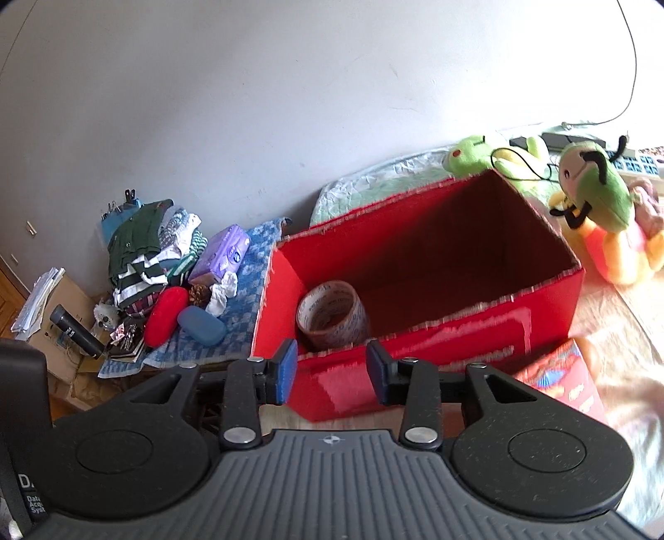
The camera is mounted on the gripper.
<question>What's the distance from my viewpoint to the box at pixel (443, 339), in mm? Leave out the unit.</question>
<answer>215</answer>
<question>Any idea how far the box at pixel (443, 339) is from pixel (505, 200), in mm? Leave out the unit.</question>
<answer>198</answer>
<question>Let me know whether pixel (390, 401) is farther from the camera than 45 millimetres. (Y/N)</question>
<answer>Y</answer>
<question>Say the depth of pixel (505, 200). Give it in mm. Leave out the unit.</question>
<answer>310</answer>
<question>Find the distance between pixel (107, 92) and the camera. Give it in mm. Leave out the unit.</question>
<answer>615</answer>
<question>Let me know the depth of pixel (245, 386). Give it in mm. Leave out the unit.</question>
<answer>74</answer>
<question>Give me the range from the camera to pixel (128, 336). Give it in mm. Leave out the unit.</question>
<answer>645</answer>
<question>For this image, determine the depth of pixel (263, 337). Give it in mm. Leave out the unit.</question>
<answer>290</answer>
